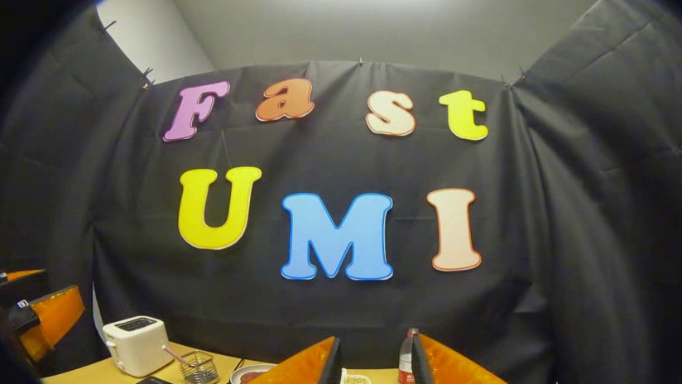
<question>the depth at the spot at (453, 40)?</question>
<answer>Roughly 188.7 centimeters</answer>
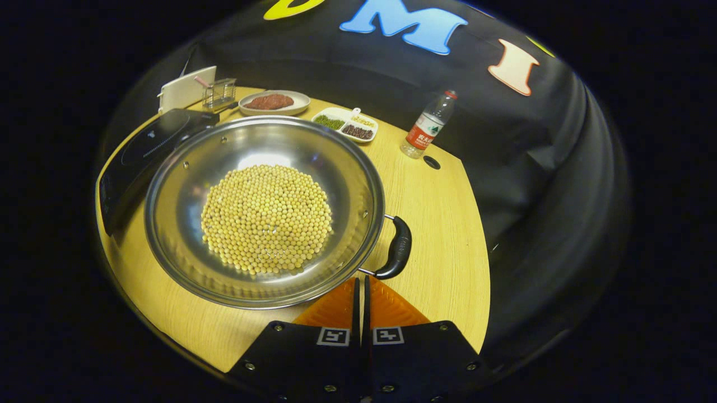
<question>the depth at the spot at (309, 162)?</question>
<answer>Roughly 23.6 centimeters</answer>
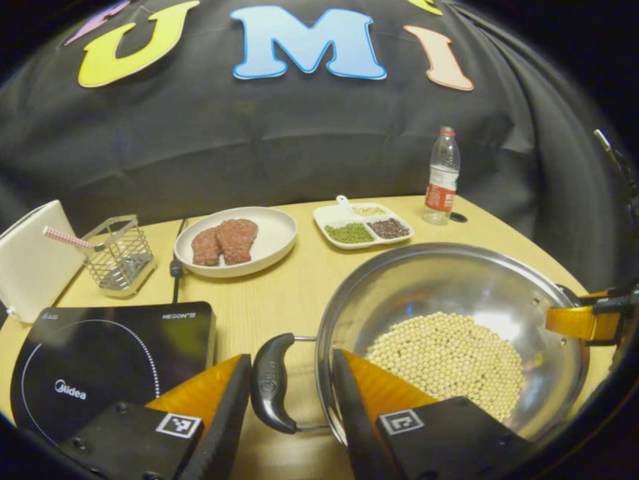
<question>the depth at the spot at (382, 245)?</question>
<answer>Roughly 40.1 centimeters</answer>
